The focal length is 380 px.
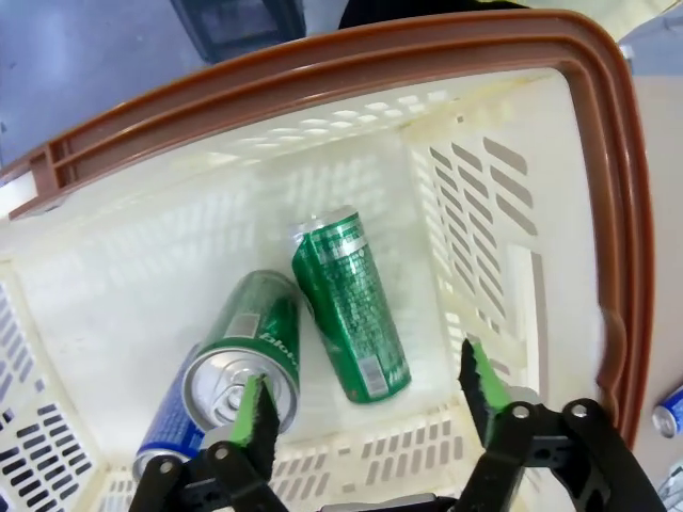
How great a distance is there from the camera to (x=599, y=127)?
70 millimetres

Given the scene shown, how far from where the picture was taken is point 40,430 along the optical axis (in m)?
0.239

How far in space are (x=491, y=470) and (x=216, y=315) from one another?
24.6cm

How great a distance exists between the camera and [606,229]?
3.12 inches

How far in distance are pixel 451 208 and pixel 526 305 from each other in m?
0.087

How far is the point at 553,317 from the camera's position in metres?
0.122

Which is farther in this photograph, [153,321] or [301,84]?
[153,321]

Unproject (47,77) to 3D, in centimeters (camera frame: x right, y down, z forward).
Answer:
(-103.5, -67.8, 89.8)

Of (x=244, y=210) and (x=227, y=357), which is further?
(x=244, y=210)

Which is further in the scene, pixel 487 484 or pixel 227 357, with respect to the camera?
pixel 227 357

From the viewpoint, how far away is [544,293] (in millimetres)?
125

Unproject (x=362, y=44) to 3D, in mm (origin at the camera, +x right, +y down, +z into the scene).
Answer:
(2, -45, 66)

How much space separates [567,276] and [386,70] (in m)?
0.080

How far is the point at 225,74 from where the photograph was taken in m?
0.066

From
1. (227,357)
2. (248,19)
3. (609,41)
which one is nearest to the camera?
(609,41)

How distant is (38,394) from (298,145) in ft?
1.025

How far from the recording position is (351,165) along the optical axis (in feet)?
0.859

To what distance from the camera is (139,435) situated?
307 millimetres

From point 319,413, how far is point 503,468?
0.833ft

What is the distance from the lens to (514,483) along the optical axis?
0.240ft

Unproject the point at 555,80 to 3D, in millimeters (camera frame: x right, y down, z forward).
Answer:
(51, -49, 78)

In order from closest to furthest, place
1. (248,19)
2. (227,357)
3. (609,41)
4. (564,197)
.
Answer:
1. (609,41)
2. (564,197)
3. (227,357)
4. (248,19)

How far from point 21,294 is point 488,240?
37.2 cm
